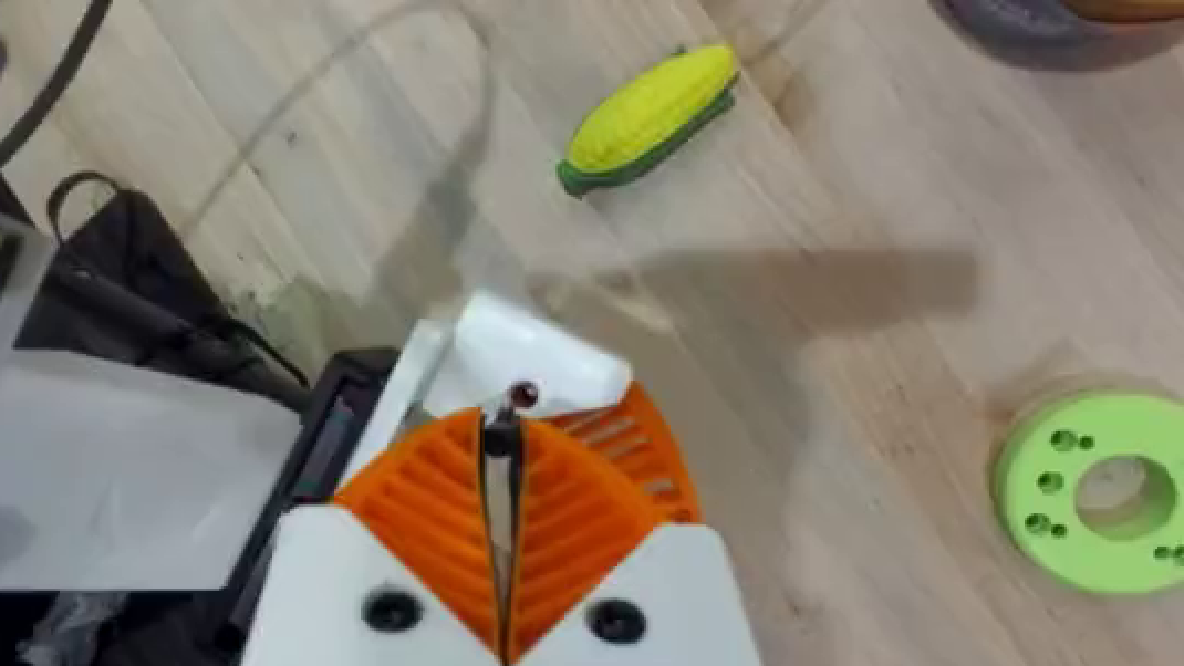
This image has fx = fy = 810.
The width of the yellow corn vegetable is 35 millimetres.
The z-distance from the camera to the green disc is 357 millimetres.
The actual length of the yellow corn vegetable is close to 90 millimetres.
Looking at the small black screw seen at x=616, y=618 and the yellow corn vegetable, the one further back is the yellow corn vegetable.
